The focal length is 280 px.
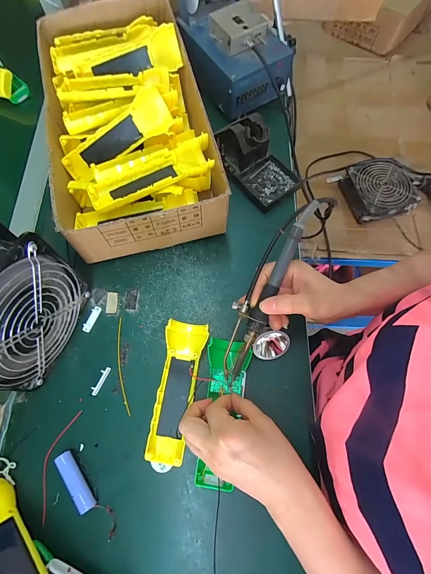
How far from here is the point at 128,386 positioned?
33.9 centimetres

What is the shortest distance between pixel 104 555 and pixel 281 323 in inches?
12.22

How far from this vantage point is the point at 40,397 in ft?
1.087

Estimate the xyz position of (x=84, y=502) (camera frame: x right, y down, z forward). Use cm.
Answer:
(-14.4, 23.7, 27.6)

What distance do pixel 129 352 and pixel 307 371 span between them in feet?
0.741

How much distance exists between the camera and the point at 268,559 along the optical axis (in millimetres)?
273

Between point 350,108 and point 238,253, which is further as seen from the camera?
point 350,108

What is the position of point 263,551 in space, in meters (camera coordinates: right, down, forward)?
(0.049, 0.281, 0.275)

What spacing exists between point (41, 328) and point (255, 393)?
0.856 ft

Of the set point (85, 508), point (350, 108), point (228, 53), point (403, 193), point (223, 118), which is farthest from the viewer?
point (350, 108)

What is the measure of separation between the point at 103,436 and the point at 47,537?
11.0 centimetres

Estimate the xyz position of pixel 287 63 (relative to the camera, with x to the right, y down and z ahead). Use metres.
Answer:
(0.108, -0.342, 0.480)

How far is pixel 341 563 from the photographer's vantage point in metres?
0.209

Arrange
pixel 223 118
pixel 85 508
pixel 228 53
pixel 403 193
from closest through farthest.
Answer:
pixel 85 508 → pixel 228 53 → pixel 223 118 → pixel 403 193

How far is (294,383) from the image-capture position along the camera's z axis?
1.126ft

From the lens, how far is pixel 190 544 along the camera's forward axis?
0.276m

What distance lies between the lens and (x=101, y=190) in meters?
0.376

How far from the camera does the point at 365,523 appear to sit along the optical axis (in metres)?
0.194

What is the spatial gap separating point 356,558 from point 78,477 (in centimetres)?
27.6

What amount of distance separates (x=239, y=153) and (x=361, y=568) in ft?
1.558

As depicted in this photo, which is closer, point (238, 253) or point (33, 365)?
point (33, 365)

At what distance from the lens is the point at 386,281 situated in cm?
33.0
